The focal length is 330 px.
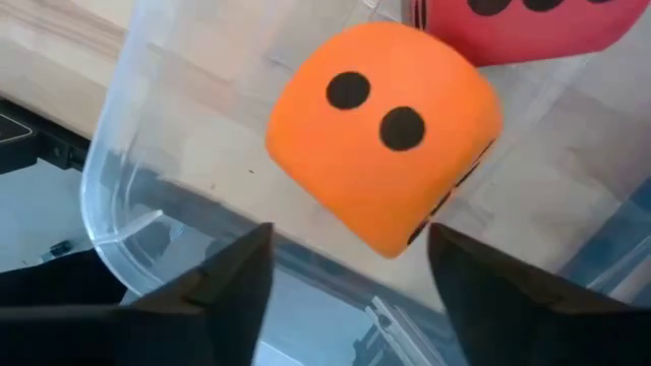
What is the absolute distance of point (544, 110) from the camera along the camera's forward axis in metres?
0.208

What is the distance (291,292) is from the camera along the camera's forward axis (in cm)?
28.5

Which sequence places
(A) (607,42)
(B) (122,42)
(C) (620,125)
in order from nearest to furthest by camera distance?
(A) (607,42) < (C) (620,125) < (B) (122,42)

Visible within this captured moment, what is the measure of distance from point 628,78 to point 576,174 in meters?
0.062

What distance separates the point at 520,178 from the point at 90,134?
0.325 metres

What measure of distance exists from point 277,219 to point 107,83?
0.163 m

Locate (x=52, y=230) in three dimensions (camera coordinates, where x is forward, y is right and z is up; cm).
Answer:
(132.4, -109.8, -19.7)

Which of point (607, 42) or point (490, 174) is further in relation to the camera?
point (490, 174)

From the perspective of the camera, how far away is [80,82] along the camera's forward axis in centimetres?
24.9

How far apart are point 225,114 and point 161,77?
5.3 cm

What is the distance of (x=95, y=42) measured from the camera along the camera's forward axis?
0.776 ft

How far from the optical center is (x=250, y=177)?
0.254 metres

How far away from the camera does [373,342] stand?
0.289 metres

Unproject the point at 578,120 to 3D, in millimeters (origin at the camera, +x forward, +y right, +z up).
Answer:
(207, 161, 39)

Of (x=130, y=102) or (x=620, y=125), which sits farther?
(x=130, y=102)

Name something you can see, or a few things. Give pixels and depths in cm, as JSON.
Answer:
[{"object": "red die", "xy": [509, 24], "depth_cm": 12.5}]

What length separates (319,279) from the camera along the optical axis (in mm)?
276

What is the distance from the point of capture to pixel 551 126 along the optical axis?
211 mm
